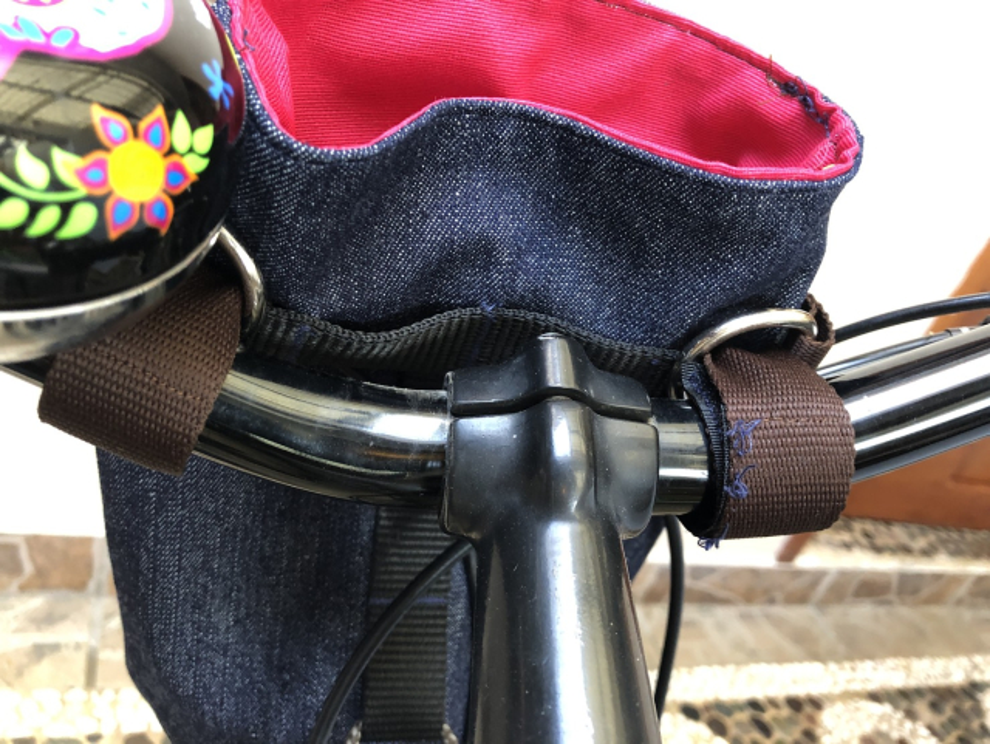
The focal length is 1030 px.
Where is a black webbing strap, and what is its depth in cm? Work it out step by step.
Pixel: (444, 345)
Opposite edges: (246, 342), (676, 354)
Size in pixels = √((676 − 246)² + (354 − 342)²) = 430 px
True size ≈ 10.0 cm
Depth = focal length × true size / size in pixels = 1030 × 10.0 / 430 = 24.0 cm
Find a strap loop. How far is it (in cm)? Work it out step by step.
Pixel: (778, 440)
Opposite edges: (766, 535), (809, 297)
Size in pixels = √((809 − 766)² + (535 − 297)²) = 242 px
True size ≈ 5.2 cm
Depth = focal length × true size / size in pixels = 1030 × 5.2 / 242 = 22.1 cm
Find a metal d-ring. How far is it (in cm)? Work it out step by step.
Pixel: (740, 330)
Opposite edges: (675, 367), (809, 313)
Size in pixels = √((809 − 675)² + (367 − 313)²) = 144 px
True size ≈ 3.4 cm
Depth = focal length × true size / size in pixels = 1030 × 3.4 / 144 = 24.3 cm
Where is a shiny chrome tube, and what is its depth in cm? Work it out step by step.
Pixel: (330, 433)
Opposite edges: (212, 412), (441, 455)
Size in pixels = √((441 − 212)² + (455 − 412)²) = 233 px
True size ≈ 4.6 cm
Depth = focal length × true size / size in pixels = 1030 × 4.6 / 233 = 20.3 cm
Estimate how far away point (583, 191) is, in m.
0.220
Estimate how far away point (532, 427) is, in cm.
19.9
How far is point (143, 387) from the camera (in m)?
0.188
